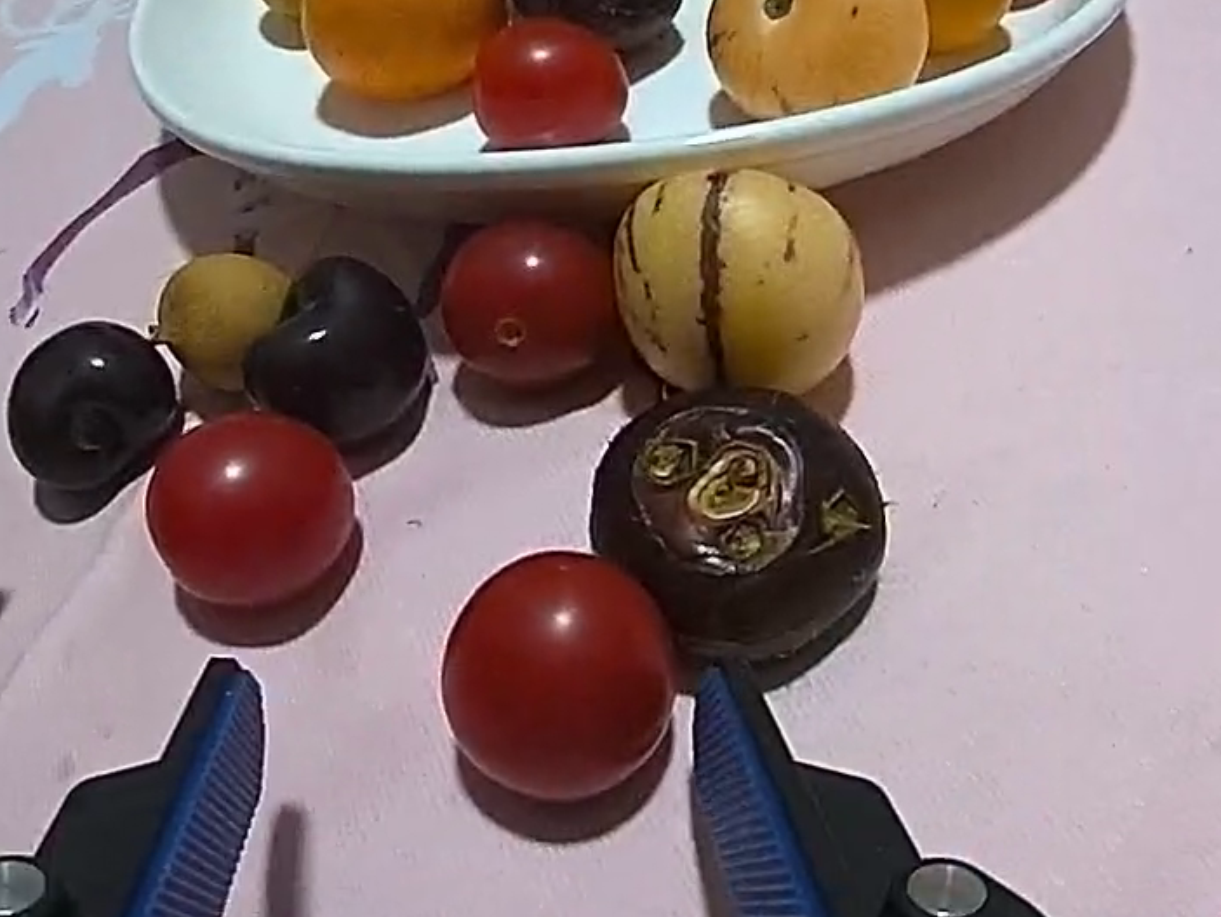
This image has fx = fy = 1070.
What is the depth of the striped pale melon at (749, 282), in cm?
15.8
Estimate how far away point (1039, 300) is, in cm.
16.9
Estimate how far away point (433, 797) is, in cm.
14.0
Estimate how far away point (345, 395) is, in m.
0.174
